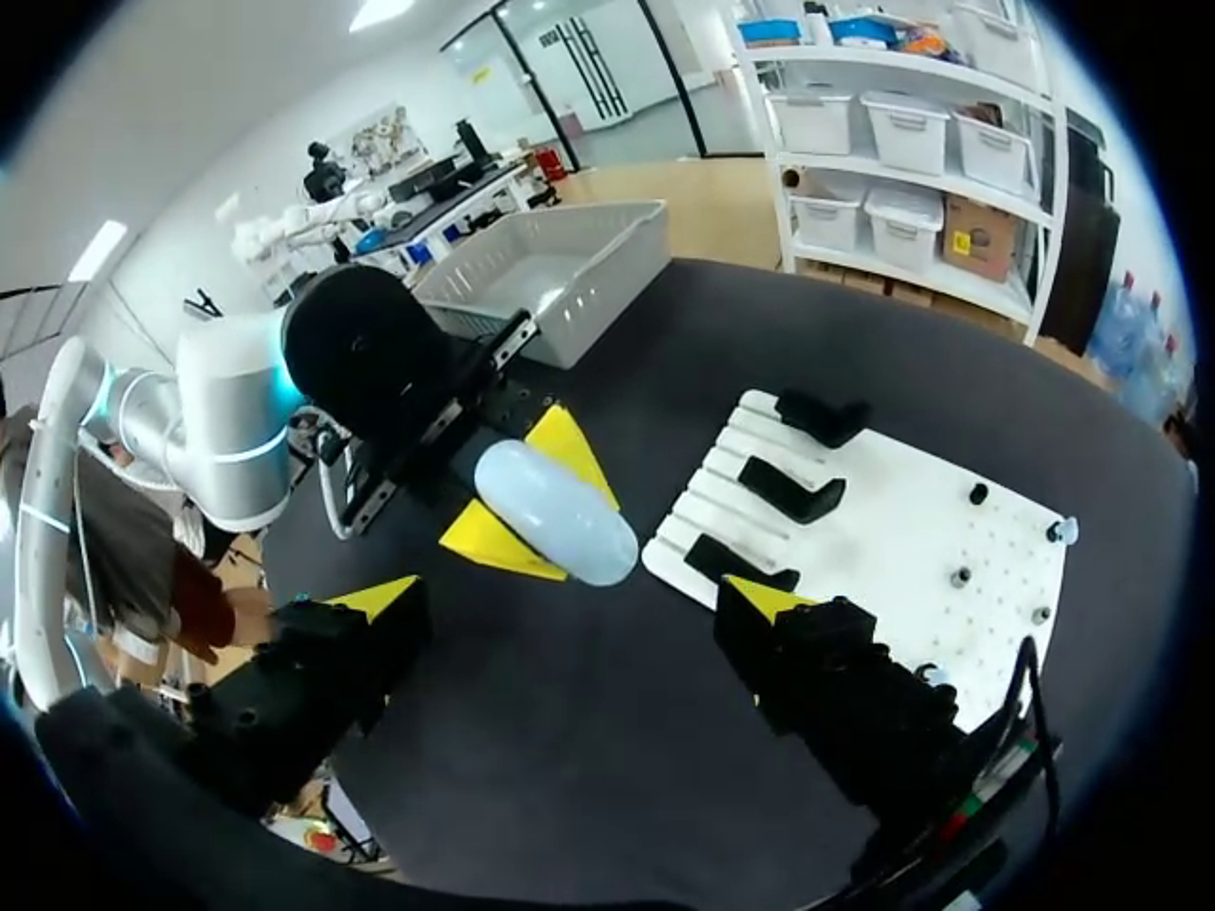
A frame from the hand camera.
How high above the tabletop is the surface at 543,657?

Around 0.0 cm

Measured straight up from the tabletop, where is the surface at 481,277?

Around 1.8 cm

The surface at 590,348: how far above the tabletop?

Around 0.0 cm

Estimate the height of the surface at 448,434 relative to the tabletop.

Around 14.4 cm

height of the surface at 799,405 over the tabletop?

Around 3.2 cm

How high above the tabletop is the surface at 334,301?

Around 22.0 cm

